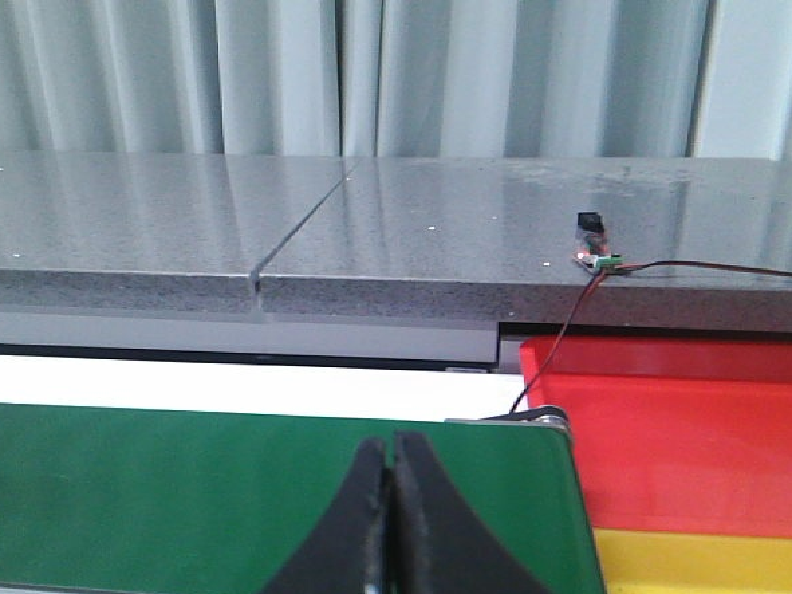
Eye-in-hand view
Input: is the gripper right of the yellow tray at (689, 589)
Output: no
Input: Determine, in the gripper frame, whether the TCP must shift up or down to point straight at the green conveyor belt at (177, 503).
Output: down
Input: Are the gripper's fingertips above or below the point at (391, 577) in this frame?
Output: above
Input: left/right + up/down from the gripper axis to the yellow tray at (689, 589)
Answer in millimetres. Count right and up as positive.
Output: 168, -212
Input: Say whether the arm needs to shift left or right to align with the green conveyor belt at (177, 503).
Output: left
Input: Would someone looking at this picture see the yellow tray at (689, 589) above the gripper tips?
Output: no
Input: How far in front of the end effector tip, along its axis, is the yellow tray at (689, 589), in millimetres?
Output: 201
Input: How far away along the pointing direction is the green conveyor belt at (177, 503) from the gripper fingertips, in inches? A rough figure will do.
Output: 8
